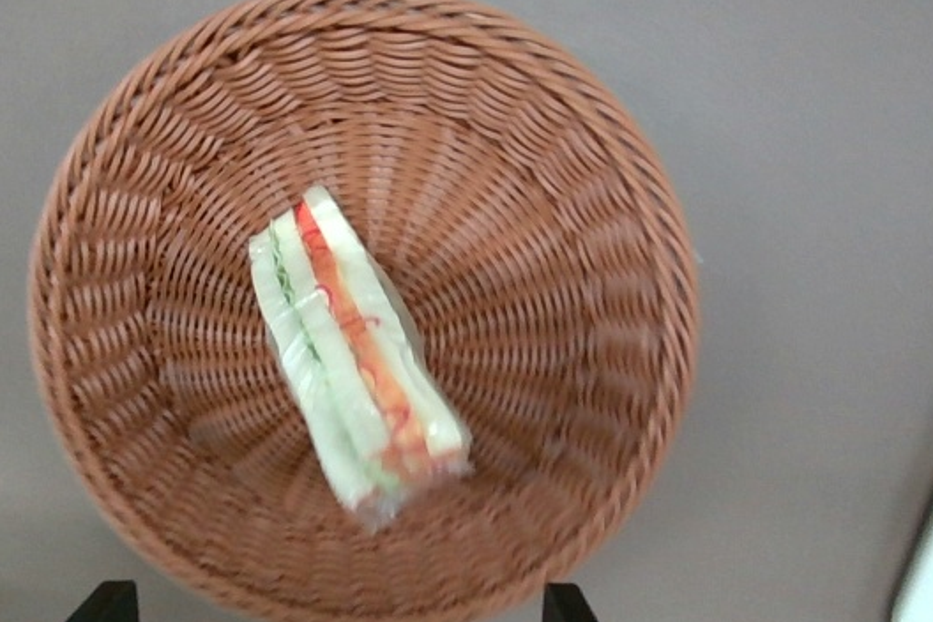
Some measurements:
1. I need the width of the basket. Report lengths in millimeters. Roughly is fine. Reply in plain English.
The basket has a width of 289 millimeters.
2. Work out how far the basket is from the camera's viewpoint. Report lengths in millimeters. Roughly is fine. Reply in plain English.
Looking through the camera, the basket is about 324 millimeters away.
